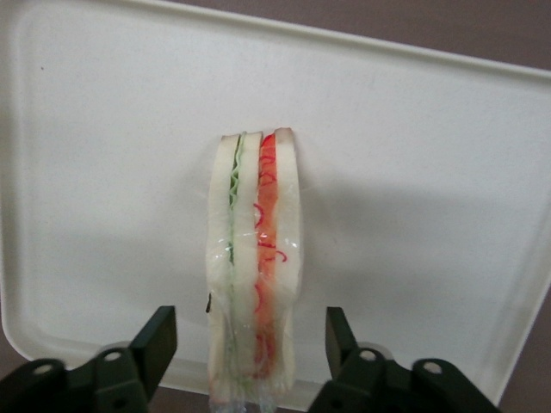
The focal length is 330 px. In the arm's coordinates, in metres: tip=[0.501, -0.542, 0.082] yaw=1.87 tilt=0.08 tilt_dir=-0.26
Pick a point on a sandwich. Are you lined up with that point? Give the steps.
Sandwich: pixel (254, 258)
Spot straight below the gripper: (254, 313)
Gap right in the picture ≈ 0.000 m
Gap up in the picture ≈ 0.028 m
Picture right, in the arm's axes = (cos(yaw), sin(yaw)) = (cos(1.87), sin(1.87)) = (-0.295, 0.956)
Picture up, in the arm's axes = (-sin(yaw), cos(yaw)) = (-0.956, -0.295)
Move = gap right * picture right + gap up * picture up = 0.000 * (-0.295, 0.956) + 0.028 * (-0.956, -0.295) = (-0.027, -0.008) m
Goal = tip + move = (0.501, -0.542) + (-0.027, -0.008) = (0.474, -0.550) m
Distance to move = sqrt((-0.027)^2 + (-0.008)^2) = 0.028 m
Lined up (within 0.02 m)? 0.028 >= 0.02, so no
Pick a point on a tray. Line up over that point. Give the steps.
Tray: pixel (414, 173)
Spot straight below the gripper: (254, 313)
Gap right in the picture ≈ 0.100 m
Gap up in the picture ≈ 0.060 m
Picture right, in the arm's axes = (cos(yaw), sin(yaw)) = (cos(1.87), sin(1.87)) = (-0.295, 0.956)
Picture up, in the arm's axes = (-sin(yaw), cos(yaw)) = (-0.956, -0.295)
Move = gap right * picture right + gap up * picture up = 0.100 * (-0.295, 0.956) + 0.060 * (-0.956, -0.295) = (-0.087, 0.078) m
Goal = tip + move = (0.501, -0.542) + (-0.087, 0.078) = (0.414, -0.464) m
Distance to move = sqrt((-0.087)^2 + 0.078^2) = 0.117 m
Lined up already (within 0.02 m)? 0.117 >= 0.02, so no
